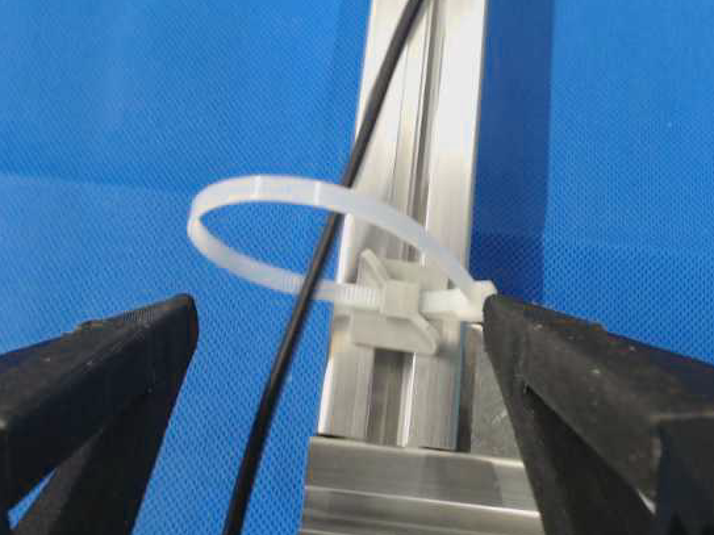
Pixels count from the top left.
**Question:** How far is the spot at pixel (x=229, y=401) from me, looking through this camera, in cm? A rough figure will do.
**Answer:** 21 centimetres, roughly.

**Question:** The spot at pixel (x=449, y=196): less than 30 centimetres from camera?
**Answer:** Yep.

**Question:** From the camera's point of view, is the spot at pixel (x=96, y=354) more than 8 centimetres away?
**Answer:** Yep.

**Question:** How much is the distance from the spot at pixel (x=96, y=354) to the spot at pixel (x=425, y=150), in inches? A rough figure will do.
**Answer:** 5 inches or so.

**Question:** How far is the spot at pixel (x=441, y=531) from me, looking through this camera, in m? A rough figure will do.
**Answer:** 0.18 metres, roughly.

